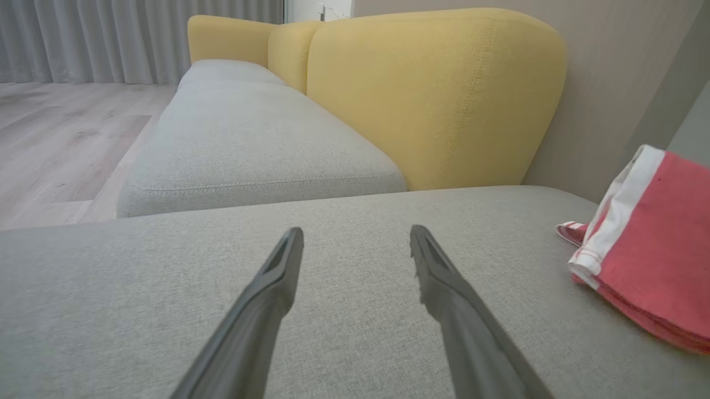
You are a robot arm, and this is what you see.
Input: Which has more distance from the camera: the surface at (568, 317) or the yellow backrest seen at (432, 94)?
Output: The yellow backrest seen at (432, 94)
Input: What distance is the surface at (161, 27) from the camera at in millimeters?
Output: About 2649 mm
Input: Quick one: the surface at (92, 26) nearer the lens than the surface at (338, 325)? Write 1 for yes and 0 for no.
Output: 0
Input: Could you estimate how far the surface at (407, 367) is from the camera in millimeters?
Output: About 175 mm
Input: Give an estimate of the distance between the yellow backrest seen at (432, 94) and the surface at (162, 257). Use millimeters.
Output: About 569 mm
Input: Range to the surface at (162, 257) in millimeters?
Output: About 239 mm
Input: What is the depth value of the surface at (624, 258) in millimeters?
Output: About 225 mm
